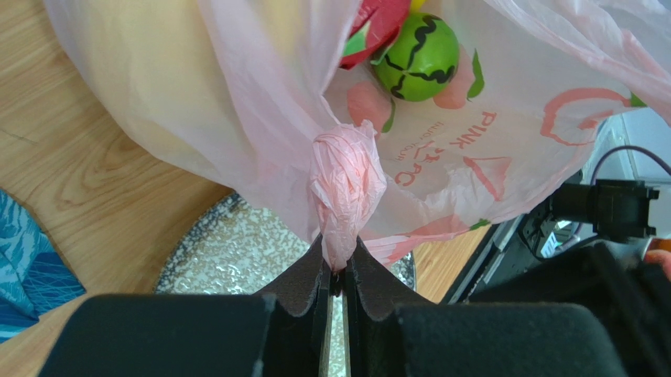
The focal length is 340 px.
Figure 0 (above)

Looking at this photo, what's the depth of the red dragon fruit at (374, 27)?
25.9 centimeters.

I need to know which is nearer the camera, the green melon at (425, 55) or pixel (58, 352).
Pixel (58, 352).

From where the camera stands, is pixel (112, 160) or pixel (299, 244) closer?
Pixel (112, 160).

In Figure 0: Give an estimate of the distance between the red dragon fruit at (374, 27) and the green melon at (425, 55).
6.5 centimeters.

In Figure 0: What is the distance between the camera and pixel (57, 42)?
22.5 centimeters.

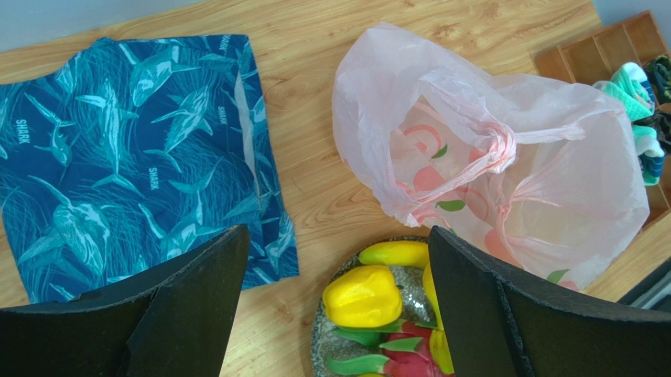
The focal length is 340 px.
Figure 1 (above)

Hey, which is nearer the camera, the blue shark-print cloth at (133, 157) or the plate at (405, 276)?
The blue shark-print cloth.

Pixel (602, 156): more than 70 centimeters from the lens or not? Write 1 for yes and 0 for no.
0

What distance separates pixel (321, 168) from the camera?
47.3 centimeters.

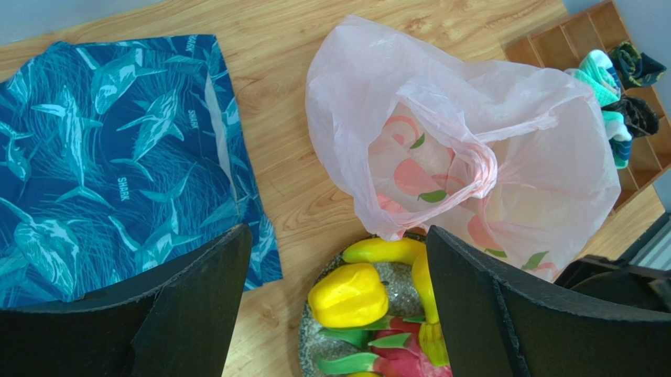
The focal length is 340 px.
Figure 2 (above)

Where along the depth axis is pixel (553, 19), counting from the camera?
66.3 centimeters.

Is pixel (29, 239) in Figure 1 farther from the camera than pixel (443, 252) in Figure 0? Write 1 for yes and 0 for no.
0

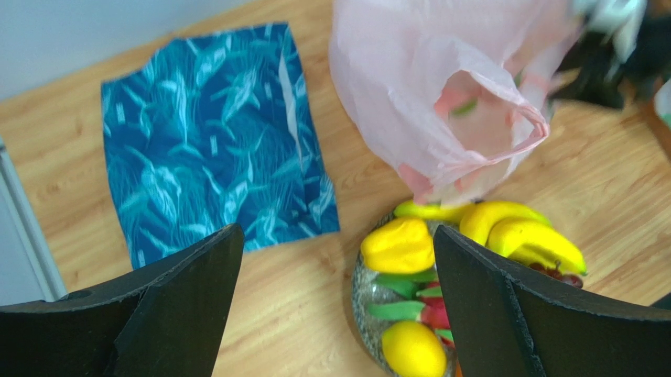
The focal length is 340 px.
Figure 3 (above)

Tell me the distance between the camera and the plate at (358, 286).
46.2 centimeters.

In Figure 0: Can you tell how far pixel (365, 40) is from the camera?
26.1 centimeters.

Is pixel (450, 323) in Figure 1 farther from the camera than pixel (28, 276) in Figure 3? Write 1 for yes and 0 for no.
0

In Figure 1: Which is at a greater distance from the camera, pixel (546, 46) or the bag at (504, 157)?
Pixel (546, 46).

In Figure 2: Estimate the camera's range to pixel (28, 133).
34.1 centimeters.

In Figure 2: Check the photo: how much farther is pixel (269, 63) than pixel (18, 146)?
12.9 centimeters.

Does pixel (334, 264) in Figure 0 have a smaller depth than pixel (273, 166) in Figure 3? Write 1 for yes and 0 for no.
1

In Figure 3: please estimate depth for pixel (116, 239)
46.1 centimeters.

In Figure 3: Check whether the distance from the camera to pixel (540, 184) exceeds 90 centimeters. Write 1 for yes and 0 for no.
0

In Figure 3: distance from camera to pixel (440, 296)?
41.0 centimeters.

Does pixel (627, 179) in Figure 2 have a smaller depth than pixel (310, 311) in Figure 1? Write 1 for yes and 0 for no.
0

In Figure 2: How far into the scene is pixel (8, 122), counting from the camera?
34.0 centimeters.

